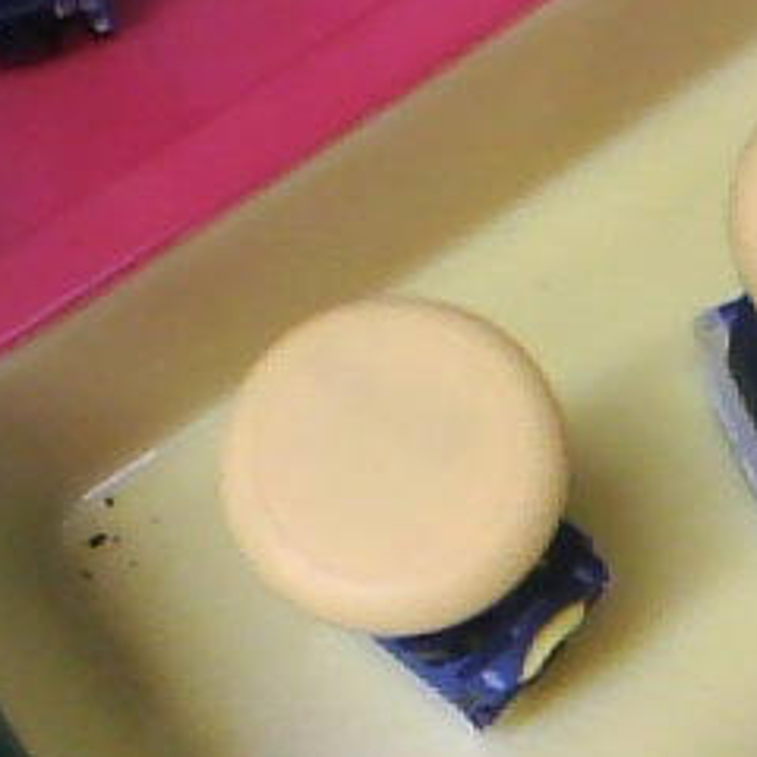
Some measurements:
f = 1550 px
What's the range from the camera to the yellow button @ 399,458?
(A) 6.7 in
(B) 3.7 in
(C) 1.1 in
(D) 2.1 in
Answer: (A) 6.7 in
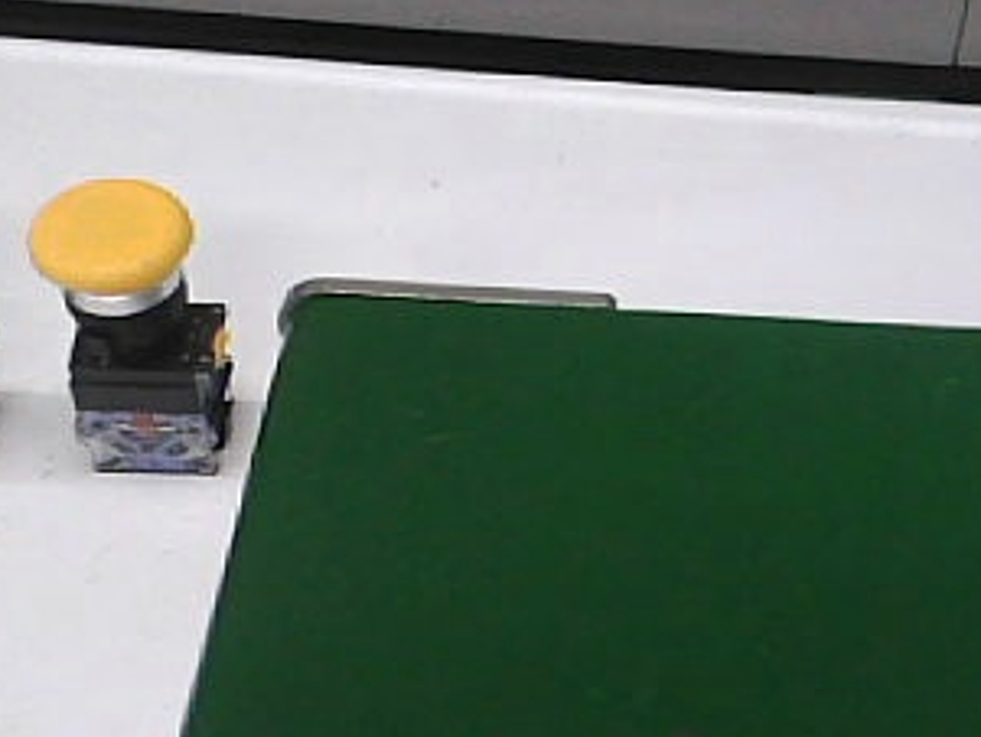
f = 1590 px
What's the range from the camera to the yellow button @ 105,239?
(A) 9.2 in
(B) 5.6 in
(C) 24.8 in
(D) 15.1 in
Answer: (D) 15.1 in
